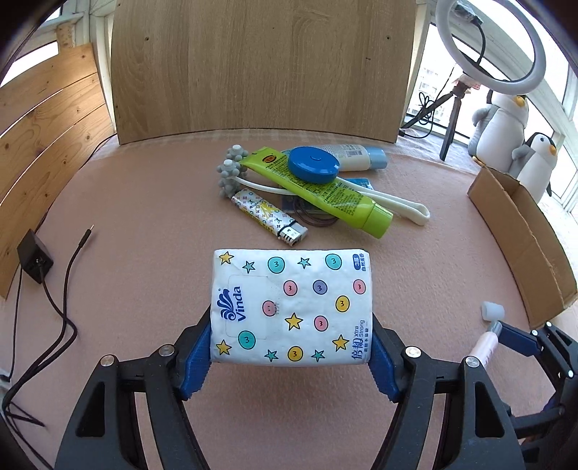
Range to point (152, 287)?
Answer:
15.9 cm.
Depth to point (174, 134), please.
Answer:
33.3 cm.
Is the separation between point (130, 155) and the camera under 13 cm? (yes/no)
Answer:
No.
which is deeper point (386, 367) or point (464, 161)
Answer:
Point (464, 161).
What is the distance between point (341, 205) and point (464, 161), measured point to point?
Answer:
46.5 cm.
Measure point (152, 287) to point (369, 249), straight line.
Answer:
19.6 cm.
Checking: how far is point (341, 205) from my camera right now?
Answer:
18.5 cm.
